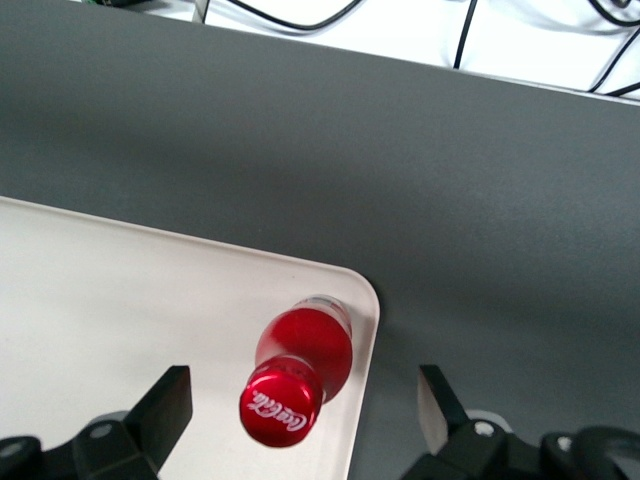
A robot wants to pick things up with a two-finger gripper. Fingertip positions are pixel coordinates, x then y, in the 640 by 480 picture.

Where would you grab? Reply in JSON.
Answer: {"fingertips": [[234, 362], [341, 408]]}

